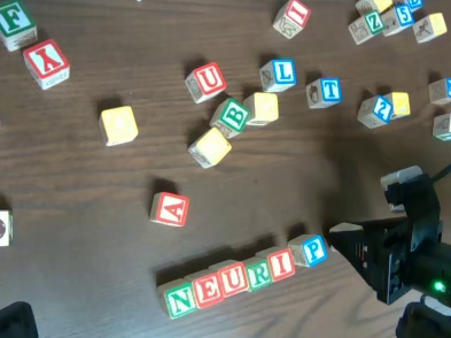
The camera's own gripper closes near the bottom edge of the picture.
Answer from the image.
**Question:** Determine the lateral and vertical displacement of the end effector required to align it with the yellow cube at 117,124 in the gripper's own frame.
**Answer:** 9.4 centimetres left; 2.9 centimetres down

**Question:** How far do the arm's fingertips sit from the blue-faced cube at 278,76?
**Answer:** 38.8 centimetres

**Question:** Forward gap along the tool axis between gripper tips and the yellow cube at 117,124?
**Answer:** 28.5 centimetres

